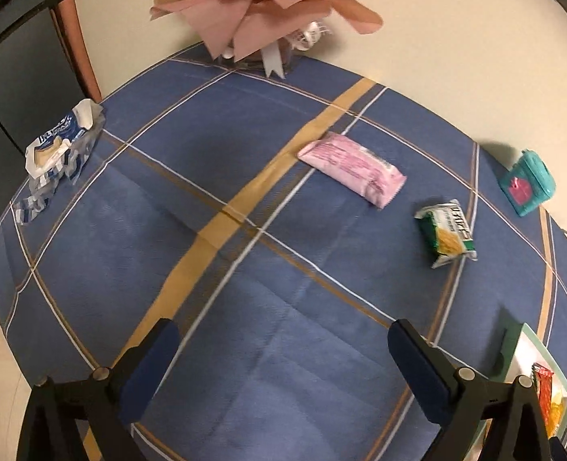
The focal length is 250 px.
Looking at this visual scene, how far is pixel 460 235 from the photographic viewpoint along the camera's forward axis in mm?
211

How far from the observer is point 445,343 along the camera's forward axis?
18.4cm

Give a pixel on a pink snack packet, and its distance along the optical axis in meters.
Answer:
[353,169], 0.232 meters

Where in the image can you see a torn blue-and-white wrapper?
(58,150)

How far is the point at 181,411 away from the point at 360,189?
0.262 meters

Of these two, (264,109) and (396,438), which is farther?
(264,109)

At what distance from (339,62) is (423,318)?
451 millimetres

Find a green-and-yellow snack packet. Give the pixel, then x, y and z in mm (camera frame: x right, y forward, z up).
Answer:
(446, 233), at (166, 214, 0)

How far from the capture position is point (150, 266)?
0.204 meters

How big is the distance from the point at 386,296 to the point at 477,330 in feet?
0.408

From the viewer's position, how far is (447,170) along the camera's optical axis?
11.16 inches

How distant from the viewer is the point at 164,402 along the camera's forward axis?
0.493ft

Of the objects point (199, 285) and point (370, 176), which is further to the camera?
point (370, 176)

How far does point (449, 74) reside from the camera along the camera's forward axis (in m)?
0.289

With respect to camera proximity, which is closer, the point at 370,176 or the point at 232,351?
the point at 232,351

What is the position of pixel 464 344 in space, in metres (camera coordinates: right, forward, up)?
(0.185, 0.183, -0.111)

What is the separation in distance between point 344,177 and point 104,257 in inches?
10.20

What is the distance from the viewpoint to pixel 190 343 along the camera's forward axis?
0.177 metres

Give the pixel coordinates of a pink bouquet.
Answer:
(258, 9)

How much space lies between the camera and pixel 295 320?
0.192 m

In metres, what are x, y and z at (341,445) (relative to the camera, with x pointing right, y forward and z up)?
(0.048, 0.142, -0.173)
